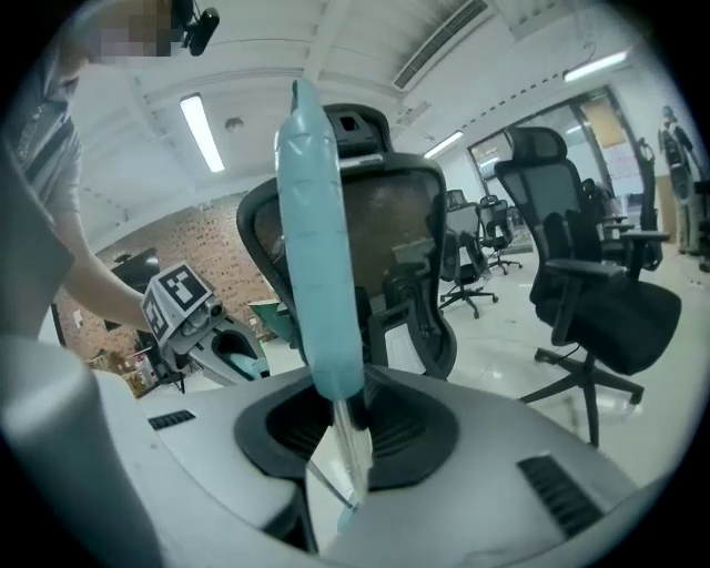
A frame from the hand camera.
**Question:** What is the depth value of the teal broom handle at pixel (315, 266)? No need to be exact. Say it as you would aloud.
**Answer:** six centimetres

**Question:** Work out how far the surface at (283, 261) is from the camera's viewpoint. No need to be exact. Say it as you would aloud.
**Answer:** thirty-three centimetres

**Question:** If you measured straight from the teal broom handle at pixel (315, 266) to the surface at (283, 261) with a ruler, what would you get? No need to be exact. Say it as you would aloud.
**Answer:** thirty centimetres

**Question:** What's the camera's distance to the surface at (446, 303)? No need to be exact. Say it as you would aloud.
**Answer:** one hundred sixty-one centimetres

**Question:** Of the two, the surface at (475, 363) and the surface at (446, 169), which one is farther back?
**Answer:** the surface at (446, 169)

